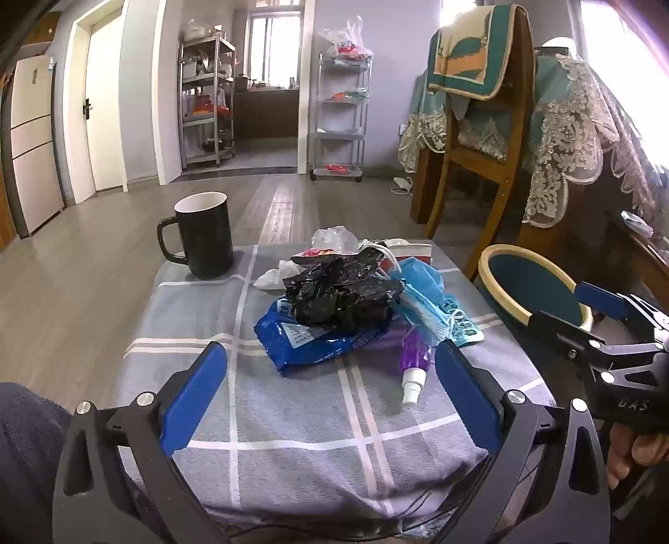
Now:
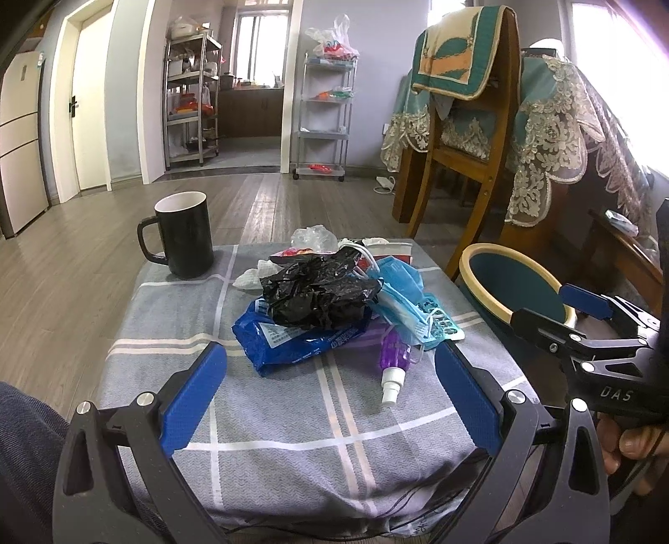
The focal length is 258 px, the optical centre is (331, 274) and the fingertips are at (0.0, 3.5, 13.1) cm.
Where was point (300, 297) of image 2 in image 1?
[323, 298]
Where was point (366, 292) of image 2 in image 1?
[390, 293]
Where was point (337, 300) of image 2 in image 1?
[361, 300]
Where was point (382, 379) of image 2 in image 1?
[403, 379]
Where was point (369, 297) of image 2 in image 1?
[393, 298]
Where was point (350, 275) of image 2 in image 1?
[373, 276]
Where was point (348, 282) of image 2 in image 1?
[372, 283]
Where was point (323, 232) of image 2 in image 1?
[344, 233]
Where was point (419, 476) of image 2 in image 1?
[437, 477]
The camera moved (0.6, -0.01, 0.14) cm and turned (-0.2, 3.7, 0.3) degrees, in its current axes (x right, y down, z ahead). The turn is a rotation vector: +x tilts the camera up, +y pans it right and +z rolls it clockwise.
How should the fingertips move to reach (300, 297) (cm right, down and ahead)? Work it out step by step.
Match in image 1: (323, 298)
Lens distortion: small
Without the rotation = (323, 298) rotated by (0.2, -3.7, -0.3) degrees = (306, 297)
Shift in x = 306 - 300 = 6 px, too small to triangulate
Depth ~ 21.6 cm
Right of the camera = (x - centre x) * depth / focal length = (300 - 331) * 21.6 / 258 = -2.6 cm
Down from the camera = (y - centre y) * depth / focal length = (297 - 274) * 21.6 / 258 = 1.9 cm
Offset = (right, down, depth) - fingertips = (-2.6, 1.9, 21.6) - (0.0, 3.5, 13.1) = (-2.6, -1.6, 8.5) cm
Between the fingers? no
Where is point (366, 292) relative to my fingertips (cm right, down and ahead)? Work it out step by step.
Match in image 1: (390, 293)
Lens distortion: small
Without the rotation = (390, 293) rotated by (0.2, -3.7, -0.3) degrees = (373, 292)
Shift in x = 373 - 366 = 7 px, too small to triangulate
Depth ~ 21.0 cm
Right of the camera = (x - centre x) * depth / focal length = (366 - 331) * 21.0 / 258 = 2.8 cm
Down from the camera = (y - centre y) * depth / focal length = (292 - 274) * 21.0 / 258 = 1.5 cm
Offset = (right, down, depth) - fingertips = (2.8, 1.5, 21.0) - (0.0, 3.5, 13.1) = (2.8, -2.0, 7.9) cm
Between the fingers? no
